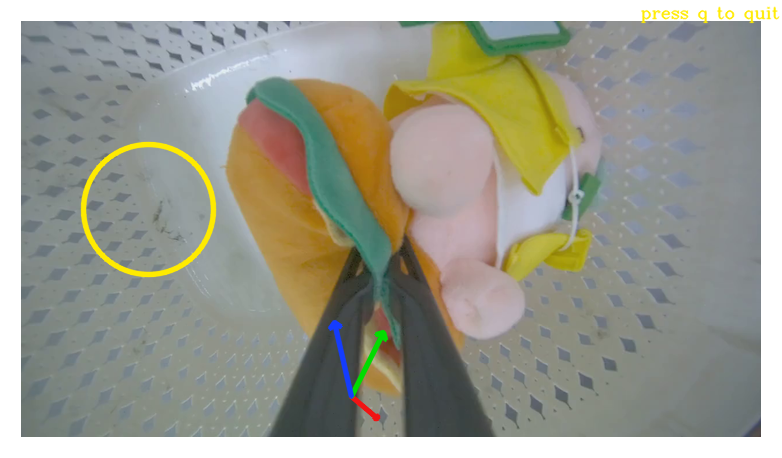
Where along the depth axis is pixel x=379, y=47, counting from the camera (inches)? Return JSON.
{"result_in": 6.4}
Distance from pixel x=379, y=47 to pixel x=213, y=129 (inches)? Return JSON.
{"result_in": 4.6}
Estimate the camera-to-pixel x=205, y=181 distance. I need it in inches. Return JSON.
{"result_in": 7.5}
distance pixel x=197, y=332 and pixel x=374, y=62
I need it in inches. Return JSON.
{"result_in": 8.2}
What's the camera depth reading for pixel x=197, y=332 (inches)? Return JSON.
{"result_in": 7.4}
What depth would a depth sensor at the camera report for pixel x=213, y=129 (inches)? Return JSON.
{"result_in": 7.1}
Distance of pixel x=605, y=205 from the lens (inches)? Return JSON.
{"result_in": 5.4}
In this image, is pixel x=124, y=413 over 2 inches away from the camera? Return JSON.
{"result": true}
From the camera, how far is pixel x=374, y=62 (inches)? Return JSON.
{"result_in": 6.6}
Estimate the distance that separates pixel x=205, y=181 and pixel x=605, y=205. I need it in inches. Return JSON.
{"result_in": 9.4}
